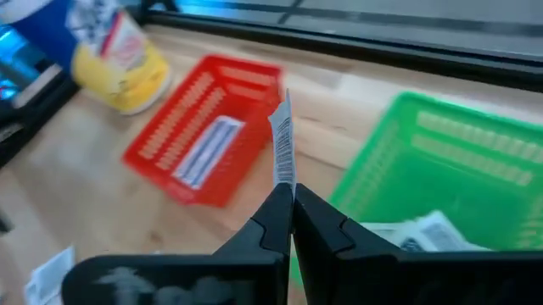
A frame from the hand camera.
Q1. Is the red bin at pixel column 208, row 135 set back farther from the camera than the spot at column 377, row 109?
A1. yes

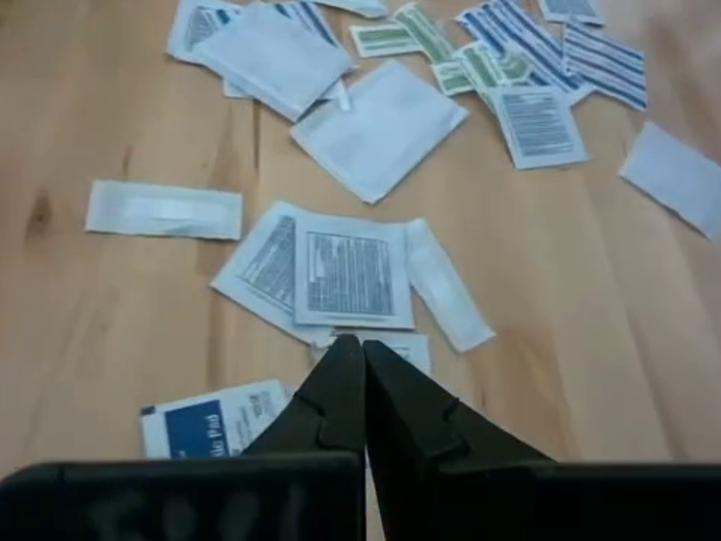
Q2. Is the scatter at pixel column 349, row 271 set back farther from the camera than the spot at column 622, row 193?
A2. no

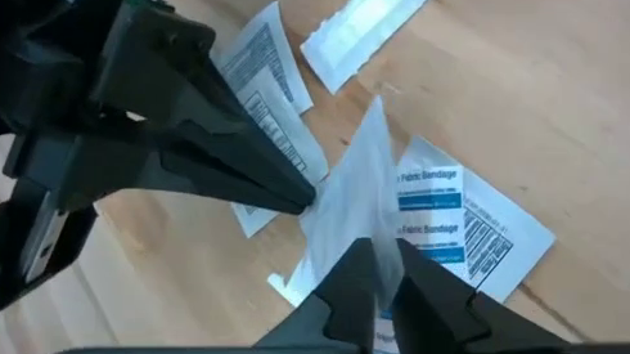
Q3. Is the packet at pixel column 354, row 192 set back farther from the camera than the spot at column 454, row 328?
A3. yes

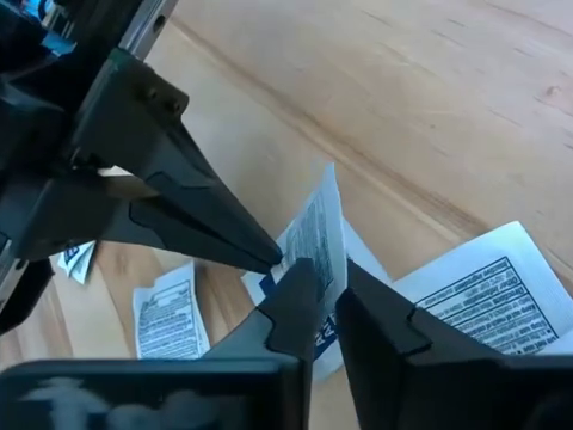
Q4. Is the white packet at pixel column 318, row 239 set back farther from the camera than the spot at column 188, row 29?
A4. no

